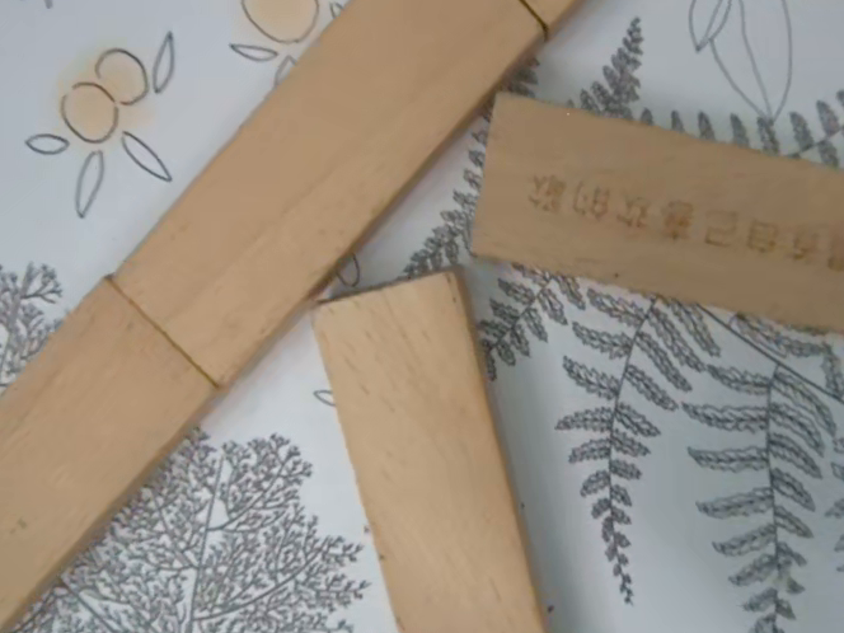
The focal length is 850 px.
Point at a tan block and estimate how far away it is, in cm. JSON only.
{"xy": [401, 355], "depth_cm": 14.0}
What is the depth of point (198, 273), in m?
0.138
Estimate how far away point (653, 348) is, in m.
0.156
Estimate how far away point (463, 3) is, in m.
0.133
